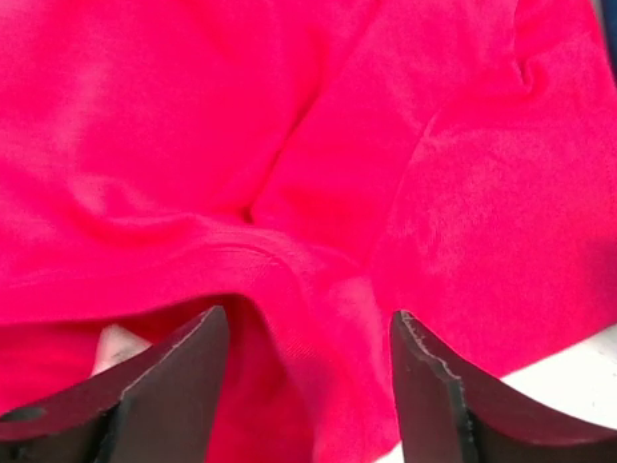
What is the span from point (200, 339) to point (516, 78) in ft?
0.646

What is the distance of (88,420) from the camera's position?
7.0cm

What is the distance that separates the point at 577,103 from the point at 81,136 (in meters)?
0.230

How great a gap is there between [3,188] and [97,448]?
162 millimetres

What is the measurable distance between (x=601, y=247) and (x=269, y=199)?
0.179 meters

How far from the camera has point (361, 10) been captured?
0.733 ft

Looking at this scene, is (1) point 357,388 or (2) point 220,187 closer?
(1) point 357,388

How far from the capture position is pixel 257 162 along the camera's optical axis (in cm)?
21.2

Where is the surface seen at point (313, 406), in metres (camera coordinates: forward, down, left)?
(0.189, 0.065, -0.002)

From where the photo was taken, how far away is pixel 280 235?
193 millimetres

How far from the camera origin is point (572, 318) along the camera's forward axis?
0.867 feet

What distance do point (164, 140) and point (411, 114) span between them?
0.105 meters

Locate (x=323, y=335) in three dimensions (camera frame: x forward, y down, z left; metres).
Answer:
(0.186, 0.038, -0.005)

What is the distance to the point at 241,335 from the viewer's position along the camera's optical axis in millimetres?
208

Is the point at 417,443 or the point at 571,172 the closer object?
the point at 417,443

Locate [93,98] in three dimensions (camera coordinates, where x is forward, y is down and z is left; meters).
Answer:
(0.201, -0.050, 0.080)

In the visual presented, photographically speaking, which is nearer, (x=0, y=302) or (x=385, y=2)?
(x=0, y=302)

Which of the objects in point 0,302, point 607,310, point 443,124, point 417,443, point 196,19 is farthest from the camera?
point 607,310

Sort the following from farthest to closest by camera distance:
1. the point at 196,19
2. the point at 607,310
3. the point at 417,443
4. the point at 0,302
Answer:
the point at 607,310 → the point at 196,19 → the point at 0,302 → the point at 417,443

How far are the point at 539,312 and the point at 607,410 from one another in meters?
0.072

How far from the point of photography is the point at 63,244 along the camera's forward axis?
0.199 m

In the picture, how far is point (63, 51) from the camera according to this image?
0.201 metres

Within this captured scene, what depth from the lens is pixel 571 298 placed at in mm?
264
